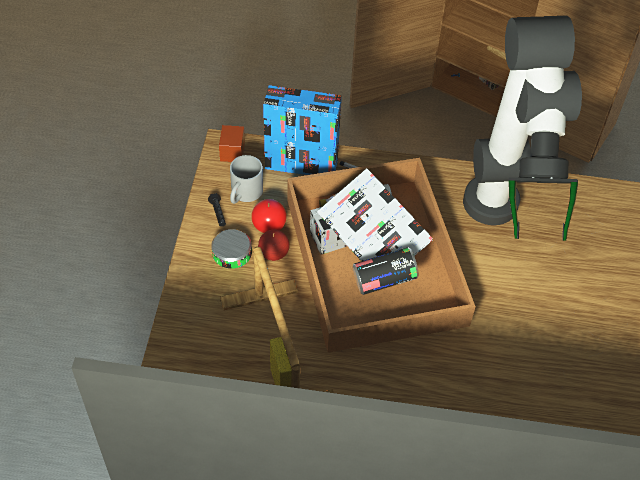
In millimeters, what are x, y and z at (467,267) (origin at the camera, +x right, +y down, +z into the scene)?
(315, 59, 2152)

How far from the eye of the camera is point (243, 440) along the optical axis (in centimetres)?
168.2

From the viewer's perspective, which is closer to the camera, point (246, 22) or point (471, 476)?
point (471, 476)

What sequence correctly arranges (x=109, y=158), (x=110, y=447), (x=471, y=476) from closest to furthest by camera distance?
(x=471, y=476)
(x=110, y=447)
(x=109, y=158)

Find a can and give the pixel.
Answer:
(385, 270)

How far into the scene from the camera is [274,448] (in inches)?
66.55

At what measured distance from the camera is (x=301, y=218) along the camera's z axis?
2124mm

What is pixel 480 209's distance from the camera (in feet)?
7.226

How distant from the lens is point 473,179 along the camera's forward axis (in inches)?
88.72

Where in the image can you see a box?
(231, 142)

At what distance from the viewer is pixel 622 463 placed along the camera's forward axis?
155.3 centimetres

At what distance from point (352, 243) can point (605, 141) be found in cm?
174.8

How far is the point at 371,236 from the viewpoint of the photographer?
6.833 feet

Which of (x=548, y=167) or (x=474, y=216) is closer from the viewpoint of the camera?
(x=548, y=167)

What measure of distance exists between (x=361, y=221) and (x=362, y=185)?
0.255 ft

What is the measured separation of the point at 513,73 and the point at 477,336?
1.763ft

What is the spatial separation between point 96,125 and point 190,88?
36.4cm

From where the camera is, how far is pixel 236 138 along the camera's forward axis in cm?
227.9

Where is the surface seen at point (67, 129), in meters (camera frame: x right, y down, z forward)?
(-0.875, -0.383, 3.487)
